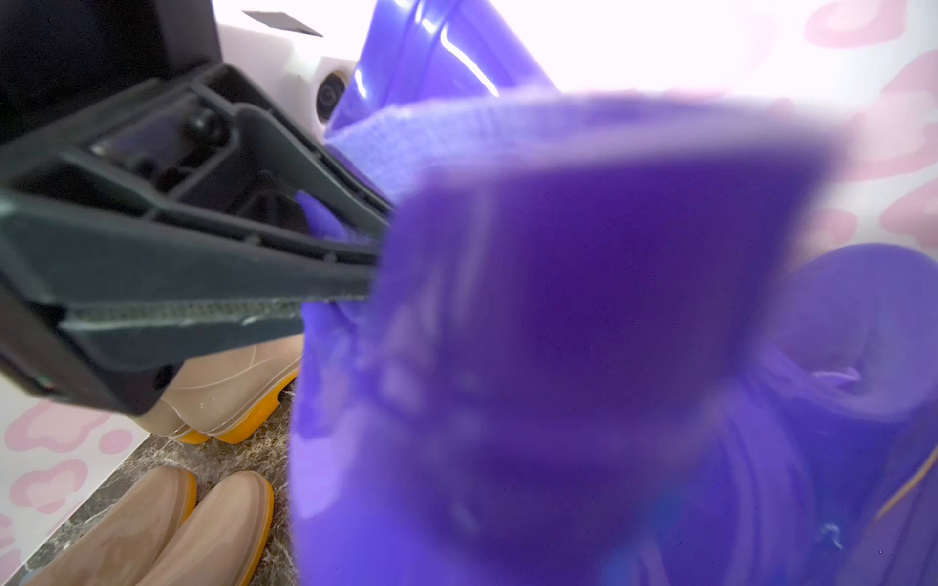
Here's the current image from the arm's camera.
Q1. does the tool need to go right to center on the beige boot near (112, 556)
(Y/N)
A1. N

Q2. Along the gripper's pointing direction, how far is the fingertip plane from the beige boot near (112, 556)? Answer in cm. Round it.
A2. 10 centimeters

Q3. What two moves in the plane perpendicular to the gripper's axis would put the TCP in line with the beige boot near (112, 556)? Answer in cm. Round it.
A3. 32 centimeters to the left / 24 centimeters down

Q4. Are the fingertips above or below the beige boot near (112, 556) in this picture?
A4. above

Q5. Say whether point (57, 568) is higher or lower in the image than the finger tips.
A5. lower

